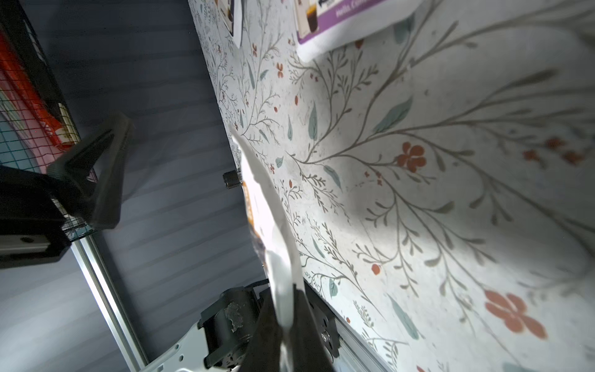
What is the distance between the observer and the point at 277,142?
0.855 feet

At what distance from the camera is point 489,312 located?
0.317 ft

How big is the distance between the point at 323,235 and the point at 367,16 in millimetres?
176

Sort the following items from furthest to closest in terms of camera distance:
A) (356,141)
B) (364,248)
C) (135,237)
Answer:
1. (135,237)
2. (364,248)
3. (356,141)

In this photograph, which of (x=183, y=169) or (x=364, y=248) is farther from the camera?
(x=183, y=169)

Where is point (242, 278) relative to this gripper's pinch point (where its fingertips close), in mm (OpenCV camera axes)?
(-140, 224, 542)

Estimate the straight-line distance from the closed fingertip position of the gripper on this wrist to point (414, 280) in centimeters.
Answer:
8.6

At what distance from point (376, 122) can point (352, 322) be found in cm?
19.9

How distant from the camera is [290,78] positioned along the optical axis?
19.0 centimetres

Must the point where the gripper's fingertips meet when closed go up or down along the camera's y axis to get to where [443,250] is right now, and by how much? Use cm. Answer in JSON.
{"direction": "up", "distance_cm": 1.7}

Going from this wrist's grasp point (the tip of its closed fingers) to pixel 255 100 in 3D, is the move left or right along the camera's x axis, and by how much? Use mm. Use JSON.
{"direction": "left", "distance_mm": 46}

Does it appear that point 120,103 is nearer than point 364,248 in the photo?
No

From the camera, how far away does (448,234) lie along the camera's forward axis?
0.103m

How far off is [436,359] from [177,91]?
2.051ft

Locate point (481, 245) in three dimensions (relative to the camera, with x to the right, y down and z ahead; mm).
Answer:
(85, 26, 92)

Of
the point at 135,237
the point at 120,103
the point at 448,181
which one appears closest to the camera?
the point at 448,181

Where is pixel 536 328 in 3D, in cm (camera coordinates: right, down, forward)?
(9.9, 5.4, 8.3)

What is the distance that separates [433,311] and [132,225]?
608mm

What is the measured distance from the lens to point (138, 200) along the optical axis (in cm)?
51.2

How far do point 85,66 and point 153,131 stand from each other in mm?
172

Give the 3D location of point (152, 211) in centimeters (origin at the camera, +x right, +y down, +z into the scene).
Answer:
(-34.2, 6.8, 52.6)

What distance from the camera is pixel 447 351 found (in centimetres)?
12.4

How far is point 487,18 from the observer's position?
2.77 inches

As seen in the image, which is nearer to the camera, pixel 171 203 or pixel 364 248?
pixel 364 248

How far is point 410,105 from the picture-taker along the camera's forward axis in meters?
0.101

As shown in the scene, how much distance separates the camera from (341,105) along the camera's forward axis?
0.468 feet

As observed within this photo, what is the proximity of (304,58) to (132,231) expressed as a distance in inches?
22.31
